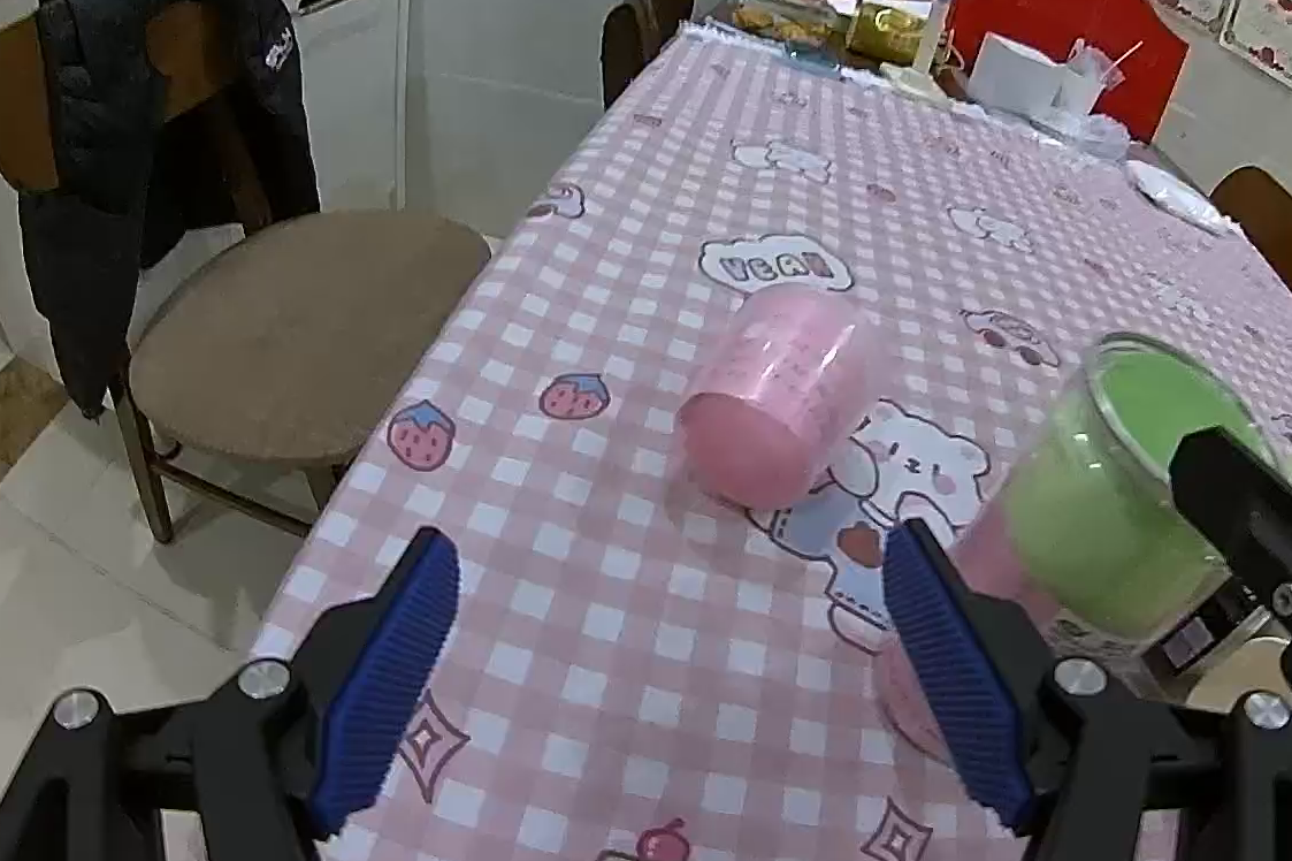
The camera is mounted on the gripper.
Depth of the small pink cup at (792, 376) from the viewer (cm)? 24.3 centimetres, roughly.
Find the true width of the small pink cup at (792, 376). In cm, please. I'd put it at 5.6 centimetres.
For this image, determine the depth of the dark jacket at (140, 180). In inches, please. 24.2 inches, roughly.
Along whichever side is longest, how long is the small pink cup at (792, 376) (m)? Around 0.090 metres long.
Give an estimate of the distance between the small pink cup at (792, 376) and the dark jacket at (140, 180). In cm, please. Best guess: 75.5 centimetres.
